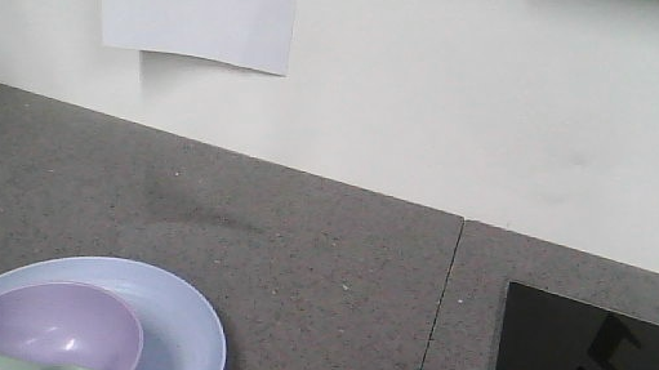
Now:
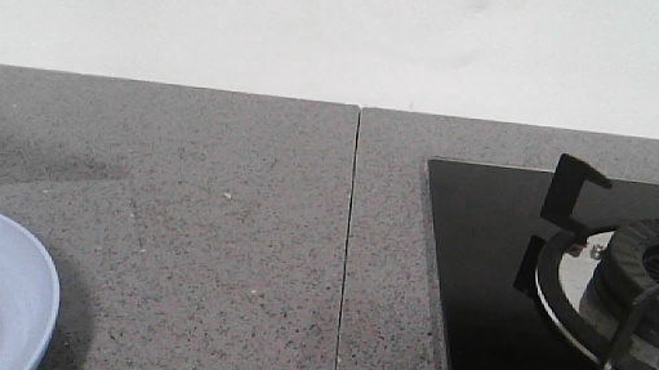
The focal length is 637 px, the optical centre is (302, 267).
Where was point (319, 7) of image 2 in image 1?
[444, 140]
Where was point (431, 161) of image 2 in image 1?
[511, 283]
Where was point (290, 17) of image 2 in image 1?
[420, 144]
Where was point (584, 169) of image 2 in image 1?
[623, 330]
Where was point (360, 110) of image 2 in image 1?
[464, 222]
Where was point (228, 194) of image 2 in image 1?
[346, 285]
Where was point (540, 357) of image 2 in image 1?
out of view
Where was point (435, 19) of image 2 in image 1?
[538, 166]
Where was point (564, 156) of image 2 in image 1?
[611, 314]
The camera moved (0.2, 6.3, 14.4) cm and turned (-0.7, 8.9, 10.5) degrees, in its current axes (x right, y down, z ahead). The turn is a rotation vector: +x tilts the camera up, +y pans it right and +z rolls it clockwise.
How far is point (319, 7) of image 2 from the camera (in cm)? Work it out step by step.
In image 1: (444, 140)
Lens distortion: small
Without the rotation = (444, 140) rotated by (0.7, -8.9, -10.5) degrees = (318, 120)
Disparity in y = 120 - 7 = 113 px
Pixels from centre = 120 - 267 = -147 px
Depth = (focal length * move down - pixels from centre * move ahead) / disparity = (637 * 6.3 - (-147) * 14.4) / 113 = (4013.1 - (-2116.8)) / 113 = 6129.9 / 113 = 54.2 cm
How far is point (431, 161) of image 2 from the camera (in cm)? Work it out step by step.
In image 1: (511, 283)
Lens distortion: small
Without the rotation = (511, 283) rotated by (0.7, -8.9, -10.5) degrees = (405, 247)
Disparity in y = 247 - 161 = 86 px
Pixels from centre = 247 - 267 = -20 px
Depth = (focal length * move down - pixels from centre * move ahead) / disparity = (637 * 6.3 - (-20) * 14.4) / 86 = (4013.1 - (-288)) / 86 = 4301.1 / 86 = 50.0 cm
